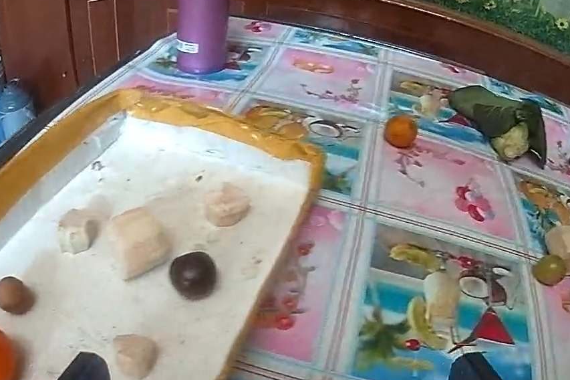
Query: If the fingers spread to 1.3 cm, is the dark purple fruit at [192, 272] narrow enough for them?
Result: No
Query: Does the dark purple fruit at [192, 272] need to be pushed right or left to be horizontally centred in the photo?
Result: Right
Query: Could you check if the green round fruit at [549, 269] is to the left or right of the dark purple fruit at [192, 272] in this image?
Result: Right
